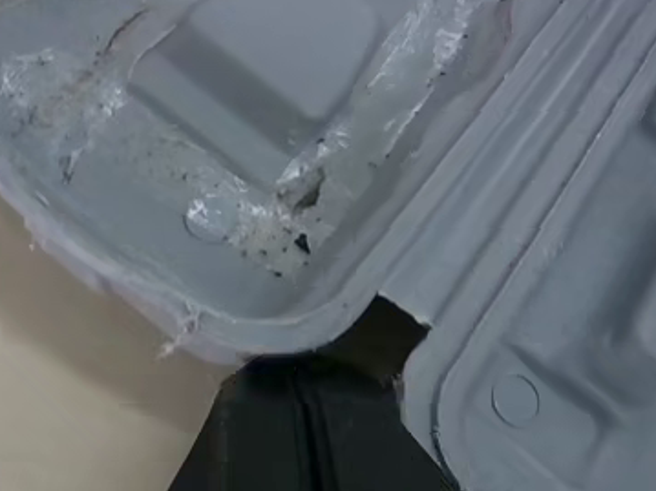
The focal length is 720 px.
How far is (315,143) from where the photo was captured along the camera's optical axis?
11.9cm

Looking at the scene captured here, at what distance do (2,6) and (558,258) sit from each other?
0.317 feet

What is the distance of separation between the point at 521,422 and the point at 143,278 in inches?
2.12

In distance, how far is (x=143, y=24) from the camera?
0.12 m

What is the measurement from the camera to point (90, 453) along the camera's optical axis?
0.316 ft

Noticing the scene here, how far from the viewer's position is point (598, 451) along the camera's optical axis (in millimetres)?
103

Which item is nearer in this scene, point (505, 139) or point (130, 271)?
point (130, 271)

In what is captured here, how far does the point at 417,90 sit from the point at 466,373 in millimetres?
55

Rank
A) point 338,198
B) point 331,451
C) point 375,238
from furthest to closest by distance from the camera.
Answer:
1. point 338,198
2. point 375,238
3. point 331,451

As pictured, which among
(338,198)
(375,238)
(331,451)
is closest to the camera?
(331,451)

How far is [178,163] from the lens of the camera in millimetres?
111

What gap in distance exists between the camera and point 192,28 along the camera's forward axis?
0.12 metres

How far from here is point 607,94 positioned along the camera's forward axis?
11.8 centimetres

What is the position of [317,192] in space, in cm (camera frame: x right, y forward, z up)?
(-0.2, 11.5, 0.8)

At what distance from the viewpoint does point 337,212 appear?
11.4cm

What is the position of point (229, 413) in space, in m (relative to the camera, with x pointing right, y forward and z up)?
(-0.010, 0.072, -0.017)

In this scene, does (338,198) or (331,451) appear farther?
(338,198)

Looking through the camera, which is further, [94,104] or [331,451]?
[94,104]

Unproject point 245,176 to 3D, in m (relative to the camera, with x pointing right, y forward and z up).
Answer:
(-0.013, 0.114, 0.011)

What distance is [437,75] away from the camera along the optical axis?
0.13 meters

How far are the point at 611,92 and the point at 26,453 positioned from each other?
4.05 inches
